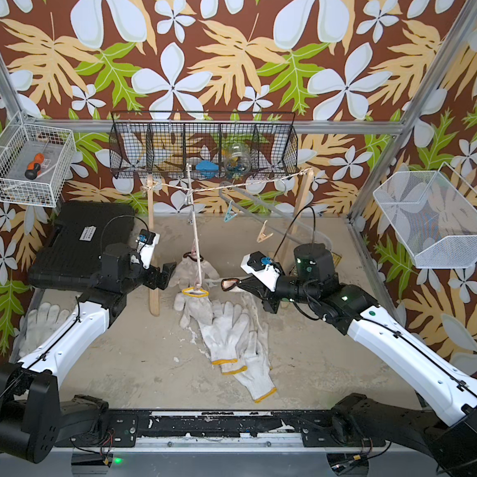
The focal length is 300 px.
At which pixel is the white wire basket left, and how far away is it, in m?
(31, 163), 0.816 m
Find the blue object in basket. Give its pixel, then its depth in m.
(205, 168), 0.959 m
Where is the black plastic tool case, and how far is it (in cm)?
(72, 251), 103.4 cm
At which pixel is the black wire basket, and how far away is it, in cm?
(172, 144), 100.9 cm
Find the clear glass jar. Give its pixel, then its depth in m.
(238, 162), 1.002 m
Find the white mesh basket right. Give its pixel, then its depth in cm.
(441, 221), 82.7 cm
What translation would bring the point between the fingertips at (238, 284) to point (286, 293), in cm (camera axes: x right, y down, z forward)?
8.8, 0.7, -9.6
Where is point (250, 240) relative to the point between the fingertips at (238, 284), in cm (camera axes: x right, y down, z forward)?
4.6, -10.9, 8.6
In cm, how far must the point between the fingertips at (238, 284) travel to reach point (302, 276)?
17.6
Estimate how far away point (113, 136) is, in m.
0.96
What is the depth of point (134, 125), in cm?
92.7
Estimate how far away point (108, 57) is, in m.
0.81
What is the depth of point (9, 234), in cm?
90.9
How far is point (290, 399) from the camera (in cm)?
80.9
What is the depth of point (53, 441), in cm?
44.9
